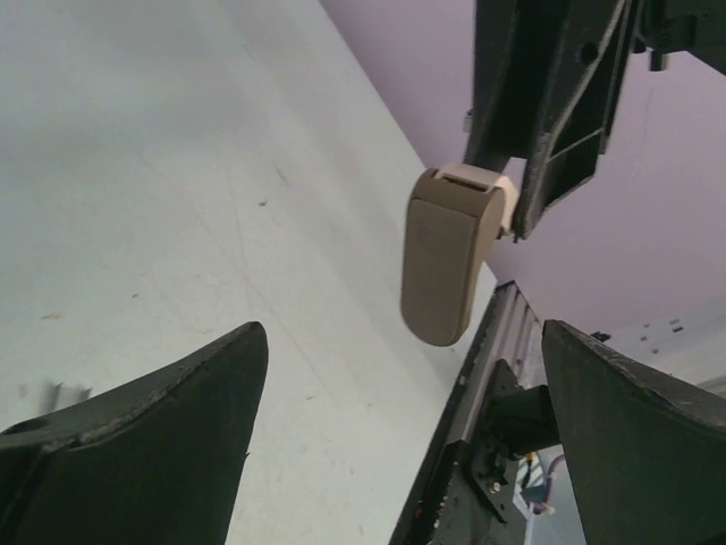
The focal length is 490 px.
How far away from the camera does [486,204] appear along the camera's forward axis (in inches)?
5.99

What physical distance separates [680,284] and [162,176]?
701 millimetres

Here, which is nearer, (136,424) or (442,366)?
(136,424)

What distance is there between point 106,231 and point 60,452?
253 mm

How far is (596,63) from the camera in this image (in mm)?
191

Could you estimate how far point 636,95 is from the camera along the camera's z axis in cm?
61.5

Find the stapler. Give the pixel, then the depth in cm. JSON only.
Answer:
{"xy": [446, 267], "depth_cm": 16.5}

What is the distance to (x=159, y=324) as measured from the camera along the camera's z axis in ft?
0.94

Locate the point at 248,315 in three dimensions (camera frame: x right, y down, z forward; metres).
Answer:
(-0.076, 0.029, 0.340)

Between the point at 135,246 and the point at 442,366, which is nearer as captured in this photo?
the point at 135,246

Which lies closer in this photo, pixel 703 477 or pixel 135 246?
pixel 703 477

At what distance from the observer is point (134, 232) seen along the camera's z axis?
303 millimetres

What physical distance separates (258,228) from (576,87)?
260mm

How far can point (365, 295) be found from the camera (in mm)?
454

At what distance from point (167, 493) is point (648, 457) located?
3.37 inches

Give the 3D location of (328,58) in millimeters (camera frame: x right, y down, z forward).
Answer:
(-42, -270, 621)

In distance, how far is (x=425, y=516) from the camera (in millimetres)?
385

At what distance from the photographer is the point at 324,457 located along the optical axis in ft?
1.09
